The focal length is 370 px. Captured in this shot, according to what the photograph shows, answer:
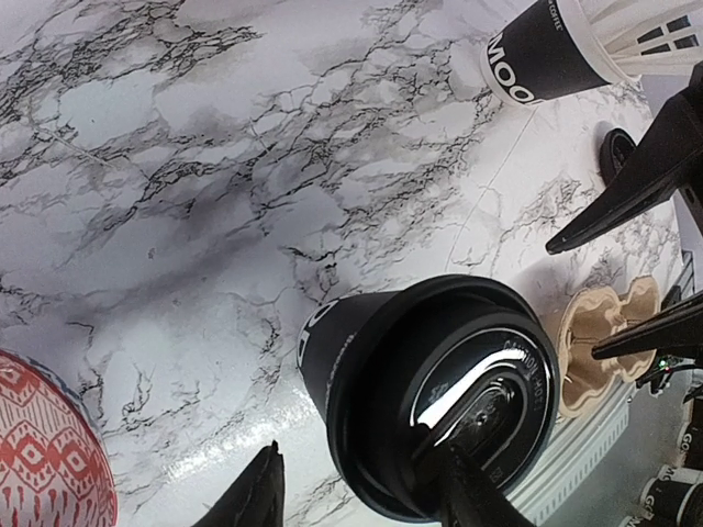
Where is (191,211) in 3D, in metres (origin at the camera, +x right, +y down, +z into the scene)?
(-0.087, -0.031, 0.179)

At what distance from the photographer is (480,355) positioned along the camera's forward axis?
0.096 m

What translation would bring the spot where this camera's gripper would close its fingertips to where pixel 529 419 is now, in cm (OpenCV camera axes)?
(5.6, -0.4, 1.4)

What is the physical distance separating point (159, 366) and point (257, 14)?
0.215m

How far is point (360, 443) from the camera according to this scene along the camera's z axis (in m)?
0.095

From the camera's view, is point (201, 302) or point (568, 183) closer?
point (201, 302)

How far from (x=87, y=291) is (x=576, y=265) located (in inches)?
14.80

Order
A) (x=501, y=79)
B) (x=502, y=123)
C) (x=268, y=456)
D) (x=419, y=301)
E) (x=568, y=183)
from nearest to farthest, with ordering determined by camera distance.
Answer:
1. (x=268, y=456)
2. (x=419, y=301)
3. (x=501, y=79)
4. (x=502, y=123)
5. (x=568, y=183)

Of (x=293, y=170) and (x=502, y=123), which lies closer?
(x=293, y=170)

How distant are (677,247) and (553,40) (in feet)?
1.566

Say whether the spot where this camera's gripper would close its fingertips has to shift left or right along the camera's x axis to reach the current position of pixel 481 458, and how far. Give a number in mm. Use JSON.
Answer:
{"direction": "right", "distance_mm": 37}

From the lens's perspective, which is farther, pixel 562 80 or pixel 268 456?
pixel 562 80

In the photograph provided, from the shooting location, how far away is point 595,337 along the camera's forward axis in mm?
285

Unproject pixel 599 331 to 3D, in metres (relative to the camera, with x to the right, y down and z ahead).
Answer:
(0.217, 0.054, 0.283)

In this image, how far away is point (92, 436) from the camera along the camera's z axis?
0.113 m

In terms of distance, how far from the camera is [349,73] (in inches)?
8.41

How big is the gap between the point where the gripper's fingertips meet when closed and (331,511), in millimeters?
162

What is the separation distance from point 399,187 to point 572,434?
31.8cm

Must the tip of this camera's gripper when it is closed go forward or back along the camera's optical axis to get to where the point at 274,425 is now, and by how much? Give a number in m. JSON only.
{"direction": "forward", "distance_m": 0.105}

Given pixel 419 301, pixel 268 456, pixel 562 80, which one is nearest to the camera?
pixel 268 456

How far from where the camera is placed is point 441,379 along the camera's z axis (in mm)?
92

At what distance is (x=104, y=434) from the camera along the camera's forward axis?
158mm

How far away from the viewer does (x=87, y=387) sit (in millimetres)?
155

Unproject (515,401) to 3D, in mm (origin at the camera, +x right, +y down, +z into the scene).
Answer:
(49, 41, 105)

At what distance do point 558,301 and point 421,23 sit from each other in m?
0.258

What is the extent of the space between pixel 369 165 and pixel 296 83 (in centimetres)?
6.7

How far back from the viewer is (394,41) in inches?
8.93
